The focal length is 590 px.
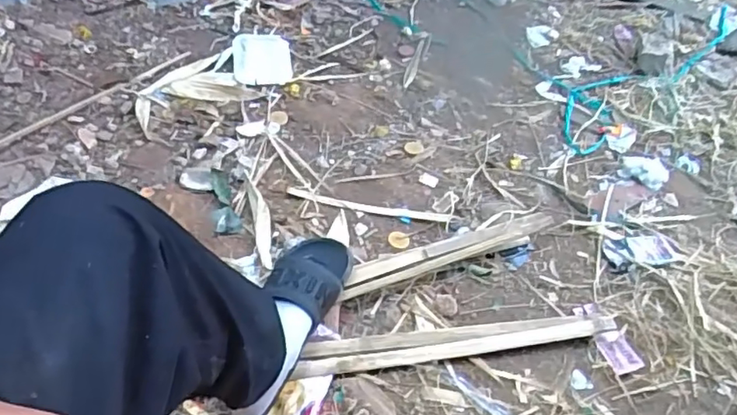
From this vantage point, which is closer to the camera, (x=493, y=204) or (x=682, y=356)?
(x=682, y=356)

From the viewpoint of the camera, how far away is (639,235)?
3.455 ft

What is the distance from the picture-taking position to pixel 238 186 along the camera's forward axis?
1.07 metres

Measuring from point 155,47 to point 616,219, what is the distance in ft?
3.37

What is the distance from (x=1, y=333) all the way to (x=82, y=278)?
0.06 meters

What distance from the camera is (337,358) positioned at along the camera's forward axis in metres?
0.86

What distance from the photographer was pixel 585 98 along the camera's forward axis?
1.28m

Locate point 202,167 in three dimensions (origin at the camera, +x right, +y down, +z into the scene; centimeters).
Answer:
(-30.9, -7.5, 109.2)

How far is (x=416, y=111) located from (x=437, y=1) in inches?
16.41

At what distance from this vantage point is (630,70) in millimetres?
1306

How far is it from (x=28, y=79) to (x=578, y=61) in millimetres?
1196

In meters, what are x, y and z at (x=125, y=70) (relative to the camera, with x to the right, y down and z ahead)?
(-0.517, -0.292, 1.248)

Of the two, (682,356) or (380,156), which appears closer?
(682,356)

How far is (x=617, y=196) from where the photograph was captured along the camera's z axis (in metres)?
1.11

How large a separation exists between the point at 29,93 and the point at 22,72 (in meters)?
0.07

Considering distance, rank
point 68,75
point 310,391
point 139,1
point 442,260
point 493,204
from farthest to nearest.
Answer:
1. point 139,1
2. point 68,75
3. point 493,204
4. point 442,260
5. point 310,391

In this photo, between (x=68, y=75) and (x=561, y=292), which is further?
(x=68, y=75)

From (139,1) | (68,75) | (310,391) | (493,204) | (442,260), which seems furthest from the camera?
(139,1)

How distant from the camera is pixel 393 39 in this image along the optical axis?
137.3cm

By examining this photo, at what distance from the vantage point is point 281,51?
1307 millimetres

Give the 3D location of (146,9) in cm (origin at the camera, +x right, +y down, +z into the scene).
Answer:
(-52.2, -46.5, 137.8)

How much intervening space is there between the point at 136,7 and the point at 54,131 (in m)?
0.41

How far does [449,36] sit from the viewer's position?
1.39 metres
